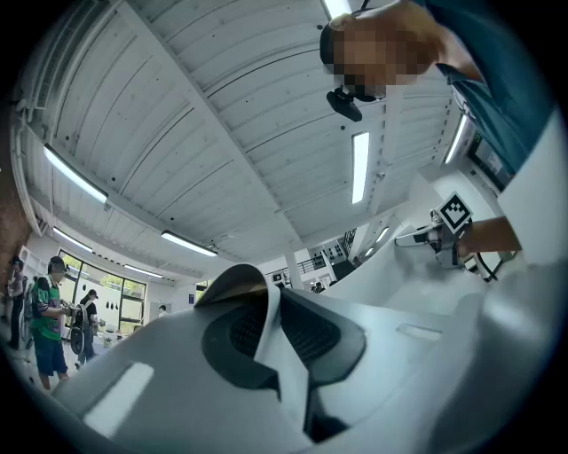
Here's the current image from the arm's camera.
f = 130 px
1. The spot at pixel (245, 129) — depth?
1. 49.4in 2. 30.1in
1.
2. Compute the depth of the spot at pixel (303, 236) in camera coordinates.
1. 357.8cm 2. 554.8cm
1.
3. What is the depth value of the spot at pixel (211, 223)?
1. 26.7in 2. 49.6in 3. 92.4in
3.
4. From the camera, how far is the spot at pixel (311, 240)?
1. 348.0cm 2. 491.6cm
1.
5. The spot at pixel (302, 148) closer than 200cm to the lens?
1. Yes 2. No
1.
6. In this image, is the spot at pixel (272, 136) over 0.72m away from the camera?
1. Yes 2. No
1.
